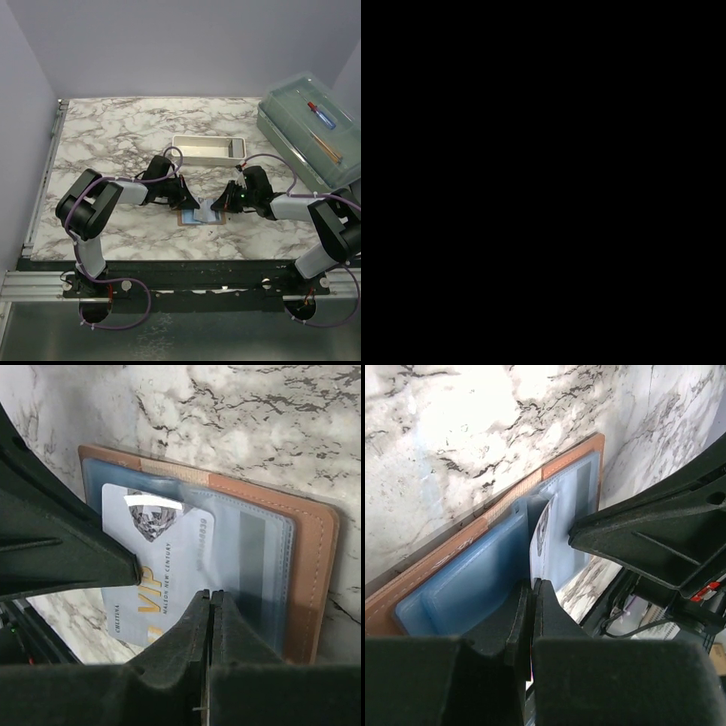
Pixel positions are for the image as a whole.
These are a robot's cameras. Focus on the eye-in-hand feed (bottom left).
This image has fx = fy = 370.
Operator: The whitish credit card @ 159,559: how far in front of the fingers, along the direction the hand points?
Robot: 0.022 meters.
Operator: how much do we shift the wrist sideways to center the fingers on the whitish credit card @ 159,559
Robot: Left by 0.026 meters.
